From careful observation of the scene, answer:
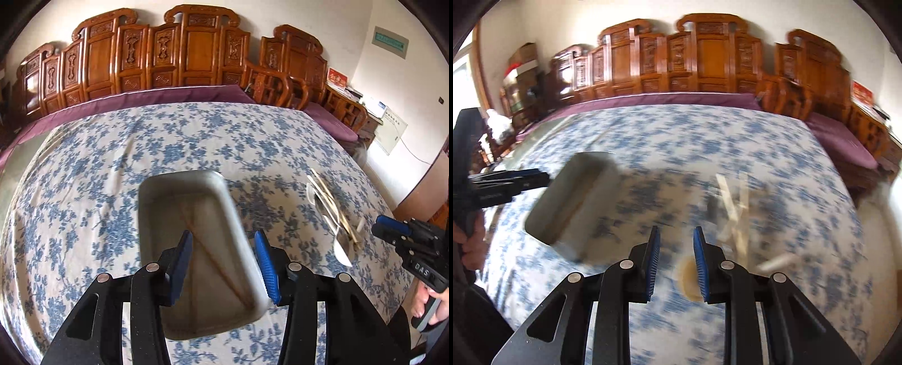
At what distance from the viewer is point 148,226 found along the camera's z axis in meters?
0.218

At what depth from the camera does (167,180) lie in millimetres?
243

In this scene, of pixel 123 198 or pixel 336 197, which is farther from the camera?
pixel 336 197

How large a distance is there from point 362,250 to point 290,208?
19.1 centimetres

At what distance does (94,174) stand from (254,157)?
13.83 inches

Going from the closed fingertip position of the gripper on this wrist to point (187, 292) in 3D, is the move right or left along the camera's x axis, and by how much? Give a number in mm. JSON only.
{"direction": "left", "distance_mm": 46}

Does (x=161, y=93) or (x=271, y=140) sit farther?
(x=161, y=93)

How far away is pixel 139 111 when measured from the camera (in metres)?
0.460

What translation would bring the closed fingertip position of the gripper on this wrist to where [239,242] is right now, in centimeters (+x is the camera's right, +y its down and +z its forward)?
(2.0, 2.9, 7.7)

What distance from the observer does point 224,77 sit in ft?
3.359

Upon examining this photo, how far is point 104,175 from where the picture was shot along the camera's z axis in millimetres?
283

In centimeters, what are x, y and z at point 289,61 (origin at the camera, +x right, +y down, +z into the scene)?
(52.8, -104.7, 102.7)

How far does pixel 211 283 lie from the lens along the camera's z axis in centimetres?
19.9

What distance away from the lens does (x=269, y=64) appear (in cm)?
103.0

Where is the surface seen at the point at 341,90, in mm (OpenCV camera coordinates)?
(1187, -1020, 1226)

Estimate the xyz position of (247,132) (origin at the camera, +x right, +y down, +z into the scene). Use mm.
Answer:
(64, -157, 446)

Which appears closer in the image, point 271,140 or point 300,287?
point 300,287

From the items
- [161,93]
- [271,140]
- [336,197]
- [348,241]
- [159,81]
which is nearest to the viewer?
[348,241]

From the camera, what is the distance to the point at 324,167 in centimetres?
41.0

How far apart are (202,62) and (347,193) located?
3.724ft

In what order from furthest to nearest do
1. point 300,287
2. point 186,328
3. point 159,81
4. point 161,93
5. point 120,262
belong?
point 159,81 > point 161,93 > point 120,262 > point 186,328 > point 300,287

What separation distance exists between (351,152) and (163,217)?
141.3cm

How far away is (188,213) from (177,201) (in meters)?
0.027

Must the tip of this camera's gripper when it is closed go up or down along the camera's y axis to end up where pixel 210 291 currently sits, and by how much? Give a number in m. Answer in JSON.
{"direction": "down", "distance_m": 0.092}

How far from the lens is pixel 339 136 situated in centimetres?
88.8

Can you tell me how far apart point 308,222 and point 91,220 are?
378 mm

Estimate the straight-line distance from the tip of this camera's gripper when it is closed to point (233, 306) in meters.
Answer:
0.123
